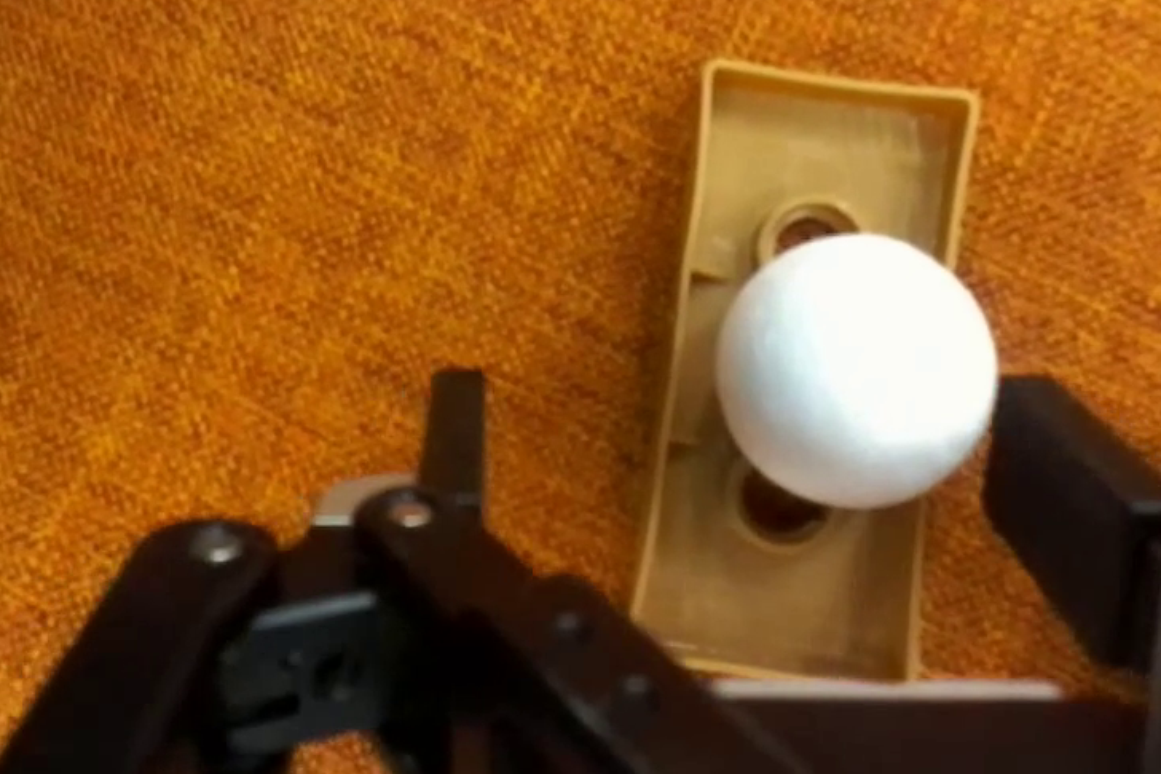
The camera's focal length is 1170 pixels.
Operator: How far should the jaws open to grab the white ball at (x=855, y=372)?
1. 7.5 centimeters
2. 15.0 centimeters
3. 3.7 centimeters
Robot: 3
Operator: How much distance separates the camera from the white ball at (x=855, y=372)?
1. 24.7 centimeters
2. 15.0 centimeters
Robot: 2
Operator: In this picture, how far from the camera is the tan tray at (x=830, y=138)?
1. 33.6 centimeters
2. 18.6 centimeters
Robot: 2
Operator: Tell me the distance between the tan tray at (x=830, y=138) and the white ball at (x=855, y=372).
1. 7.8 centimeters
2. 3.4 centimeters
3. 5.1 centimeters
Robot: 3
